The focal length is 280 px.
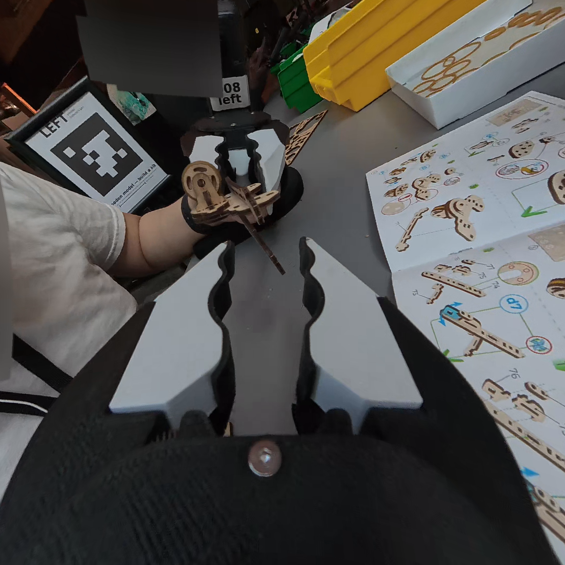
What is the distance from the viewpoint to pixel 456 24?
342mm

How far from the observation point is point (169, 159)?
804 mm

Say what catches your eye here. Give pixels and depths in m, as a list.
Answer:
- thin wooden strip (263, 246): 0.167 m
- green bin (294, 81): 0.608 m
- assembly (222, 203): 0.144 m
- yellow bin (405, 17): 0.352 m

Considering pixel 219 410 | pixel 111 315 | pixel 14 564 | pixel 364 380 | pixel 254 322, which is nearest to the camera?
pixel 14 564

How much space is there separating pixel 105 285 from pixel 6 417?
0.494 ft

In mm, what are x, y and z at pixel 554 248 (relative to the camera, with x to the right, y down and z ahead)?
(133, -18, 142)

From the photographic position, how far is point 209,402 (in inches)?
2.86

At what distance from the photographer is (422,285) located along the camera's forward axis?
0.549 ft

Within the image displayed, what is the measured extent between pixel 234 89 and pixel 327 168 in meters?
0.153

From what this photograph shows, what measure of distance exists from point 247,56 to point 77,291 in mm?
288

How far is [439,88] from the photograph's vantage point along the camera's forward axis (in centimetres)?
32.4

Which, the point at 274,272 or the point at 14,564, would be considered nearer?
the point at 14,564

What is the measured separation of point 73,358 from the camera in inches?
10.45

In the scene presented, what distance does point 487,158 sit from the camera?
200 millimetres

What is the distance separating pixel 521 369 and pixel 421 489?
105 mm

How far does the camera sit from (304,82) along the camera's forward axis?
23.94 inches

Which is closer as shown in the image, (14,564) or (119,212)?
(14,564)

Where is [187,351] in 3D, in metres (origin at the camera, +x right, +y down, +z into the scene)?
(-0.026, 0.018, 0.076)
